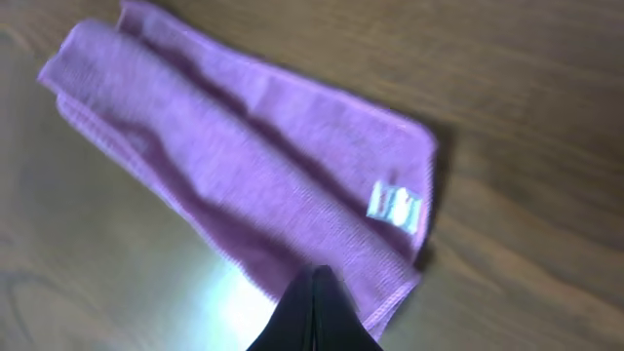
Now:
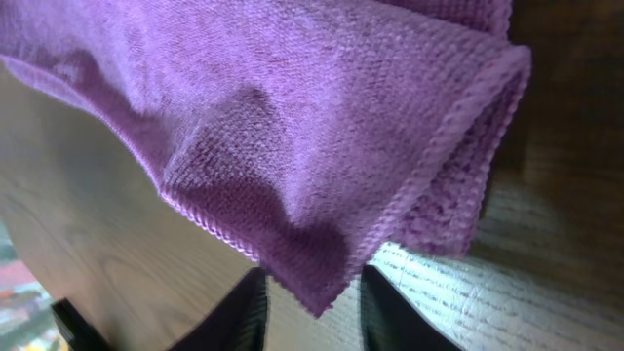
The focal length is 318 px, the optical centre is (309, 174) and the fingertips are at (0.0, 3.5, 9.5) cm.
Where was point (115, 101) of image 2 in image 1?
[175, 182]
